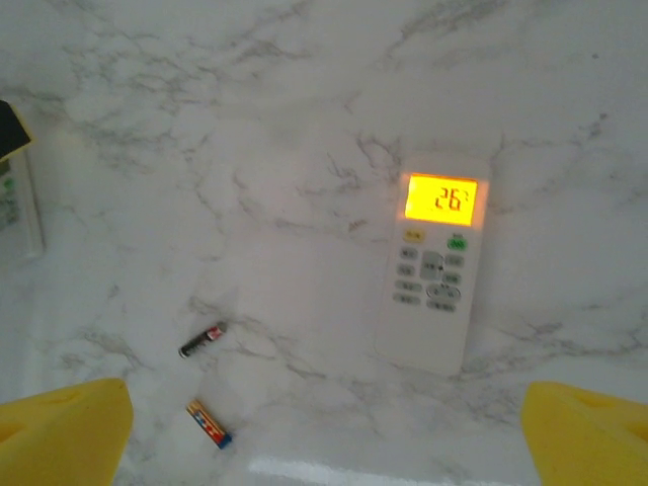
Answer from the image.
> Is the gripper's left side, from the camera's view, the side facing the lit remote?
no
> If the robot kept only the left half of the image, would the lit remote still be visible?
no
